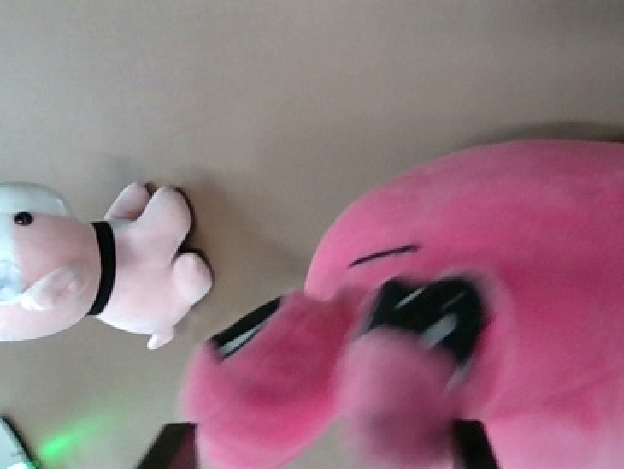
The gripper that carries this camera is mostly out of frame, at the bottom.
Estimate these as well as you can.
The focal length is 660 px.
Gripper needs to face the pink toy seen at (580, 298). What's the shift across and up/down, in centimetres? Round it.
7 centimetres to the right and 3 centimetres up
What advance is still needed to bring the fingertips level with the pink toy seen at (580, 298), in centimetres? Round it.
approx. 3 centimetres
